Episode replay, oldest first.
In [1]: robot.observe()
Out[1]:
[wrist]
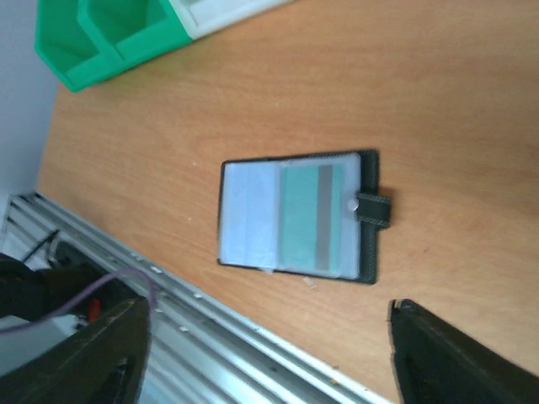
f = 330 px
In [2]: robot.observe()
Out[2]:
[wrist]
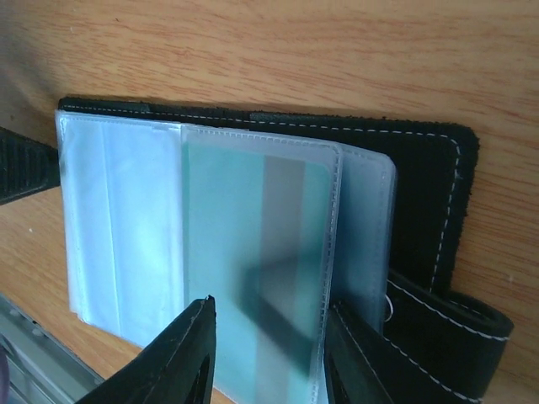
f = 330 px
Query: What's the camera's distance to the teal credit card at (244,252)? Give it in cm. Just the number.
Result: 10.1
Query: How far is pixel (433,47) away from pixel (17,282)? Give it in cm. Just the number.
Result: 25.3
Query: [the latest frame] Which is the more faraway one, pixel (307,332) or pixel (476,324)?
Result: pixel (307,332)
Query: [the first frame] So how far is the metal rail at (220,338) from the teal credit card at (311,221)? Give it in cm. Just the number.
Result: 15.9
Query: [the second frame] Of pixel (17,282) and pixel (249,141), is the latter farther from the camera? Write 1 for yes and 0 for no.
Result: 0
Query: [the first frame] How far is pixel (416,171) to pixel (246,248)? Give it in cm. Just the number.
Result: 15.8
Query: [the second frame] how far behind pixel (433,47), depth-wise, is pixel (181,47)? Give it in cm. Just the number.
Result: 3.4
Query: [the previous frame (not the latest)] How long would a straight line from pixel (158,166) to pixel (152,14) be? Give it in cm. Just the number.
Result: 20.2
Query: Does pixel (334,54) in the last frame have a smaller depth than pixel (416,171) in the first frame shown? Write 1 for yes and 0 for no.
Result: 1
